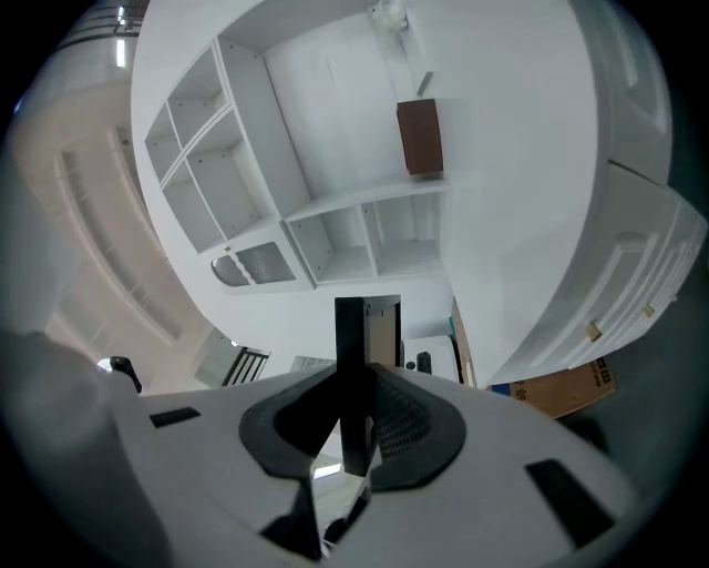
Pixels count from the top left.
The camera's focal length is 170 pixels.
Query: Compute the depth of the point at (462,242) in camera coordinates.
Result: About 364 mm
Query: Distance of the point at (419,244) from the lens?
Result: About 700 mm
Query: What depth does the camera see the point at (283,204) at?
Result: About 517 mm
